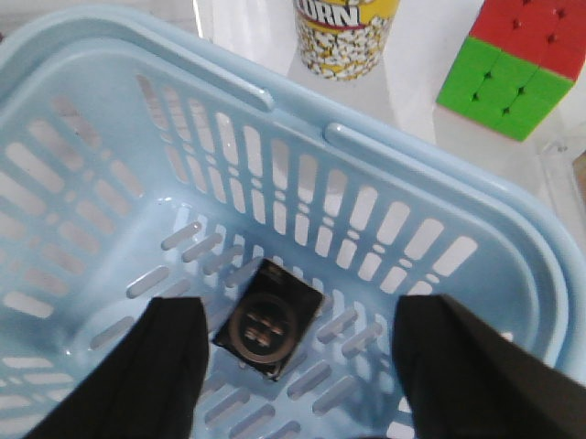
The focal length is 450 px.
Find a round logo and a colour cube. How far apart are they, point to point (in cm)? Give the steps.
Round logo: at (267, 327), depth ~ 34.0 cm
Colour cube: at (513, 69), depth ~ 36.7 cm
Offset in the image plane ~ 28.2 cm
Depth offset = 36.7 - 34.0 = 2.7 cm
Straight-line distance = sqrt(offset in the image plane**2 + depth offset**2) = sqrt(28.2**2 + 2.7**2) = 28.3 cm
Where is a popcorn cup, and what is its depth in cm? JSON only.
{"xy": [347, 31], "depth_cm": 38.4}
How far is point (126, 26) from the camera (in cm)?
23.8
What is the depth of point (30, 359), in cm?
31.5
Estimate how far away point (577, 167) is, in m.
0.410
